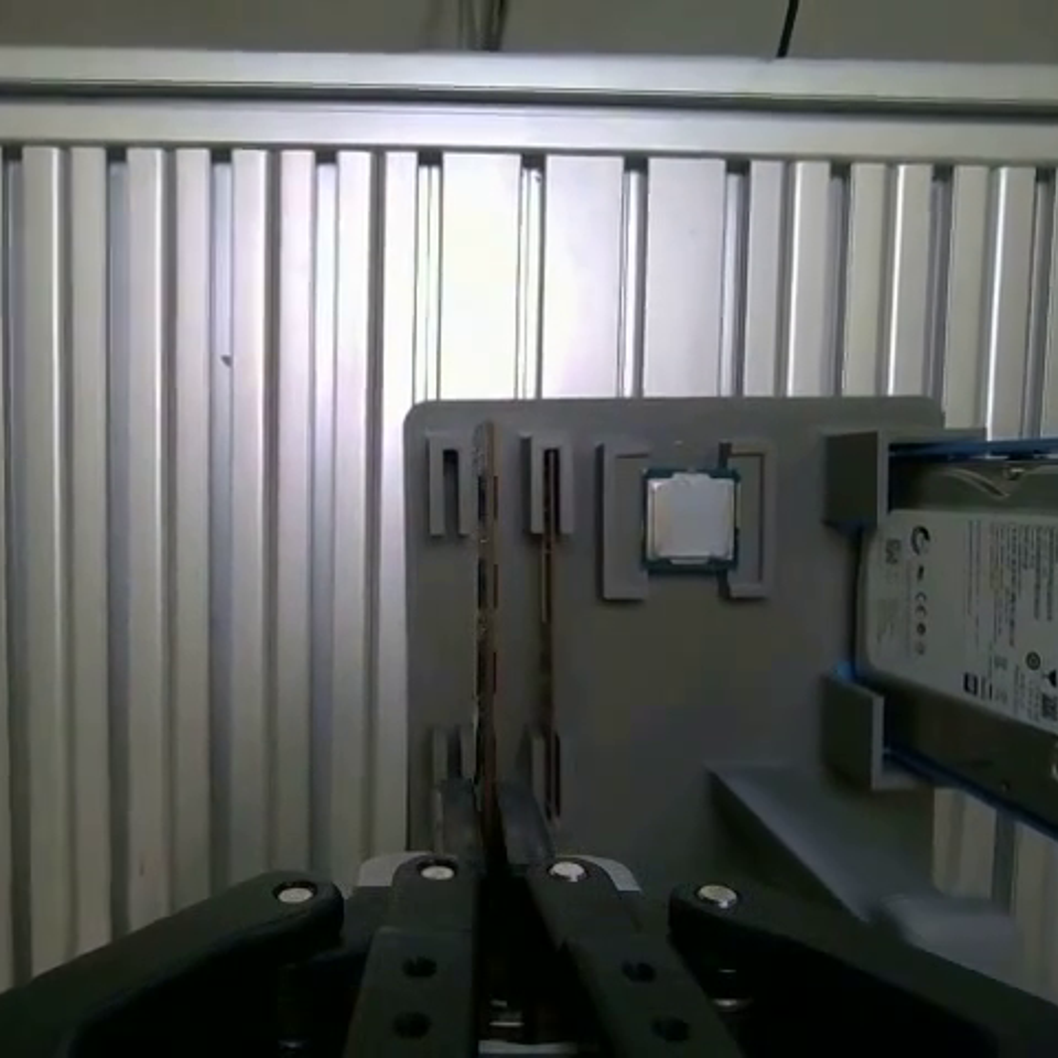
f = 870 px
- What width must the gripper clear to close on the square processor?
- 3.3 cm.
